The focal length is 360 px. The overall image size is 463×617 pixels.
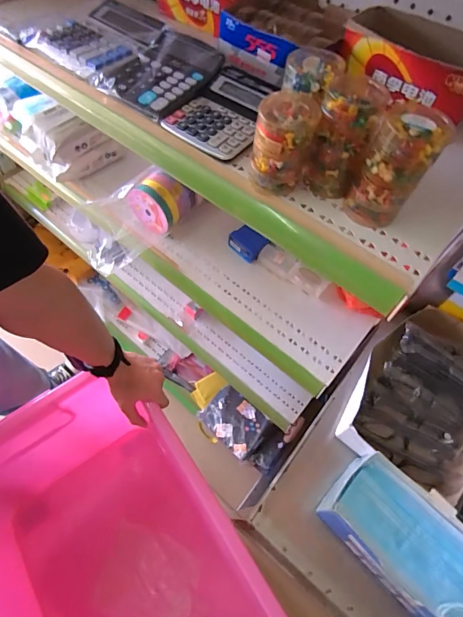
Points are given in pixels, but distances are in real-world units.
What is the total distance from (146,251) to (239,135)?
350mm

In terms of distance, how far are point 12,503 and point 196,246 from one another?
0.62 meters

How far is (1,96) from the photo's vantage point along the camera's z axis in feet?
3.00

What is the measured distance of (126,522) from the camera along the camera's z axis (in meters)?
0.74

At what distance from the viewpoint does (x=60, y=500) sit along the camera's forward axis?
0.76 metres

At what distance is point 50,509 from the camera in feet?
2.46

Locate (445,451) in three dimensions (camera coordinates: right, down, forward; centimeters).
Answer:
(30.5, 20.6, 54.5)

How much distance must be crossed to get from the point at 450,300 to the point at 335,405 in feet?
0.86

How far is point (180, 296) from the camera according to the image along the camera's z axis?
1.04 meters

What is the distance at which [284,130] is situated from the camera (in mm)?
352

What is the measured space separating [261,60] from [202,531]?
32.98 inches

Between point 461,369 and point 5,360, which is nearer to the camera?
point 461,369

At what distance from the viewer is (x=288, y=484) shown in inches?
20.62

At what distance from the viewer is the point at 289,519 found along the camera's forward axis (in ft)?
1.64

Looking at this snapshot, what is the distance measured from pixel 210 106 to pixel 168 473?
71.4 cm

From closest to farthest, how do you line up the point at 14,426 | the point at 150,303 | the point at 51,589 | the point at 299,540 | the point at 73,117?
the point at 299,540 → the point at 14,426 → the point at 51,589 → the point at 73,117 → the point at 150,303

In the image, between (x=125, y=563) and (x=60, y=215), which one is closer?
(x=125, y=563)

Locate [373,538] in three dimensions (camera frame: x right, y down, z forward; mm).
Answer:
(169, 278, 455)

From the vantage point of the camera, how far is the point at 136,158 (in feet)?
2.91

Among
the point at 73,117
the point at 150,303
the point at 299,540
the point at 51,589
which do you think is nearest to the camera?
the point at 299,540

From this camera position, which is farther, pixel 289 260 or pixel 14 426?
pixel 289 260

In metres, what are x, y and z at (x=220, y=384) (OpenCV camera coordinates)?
(-0.045, 0.248, 1.198)

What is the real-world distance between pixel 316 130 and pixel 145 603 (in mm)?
822
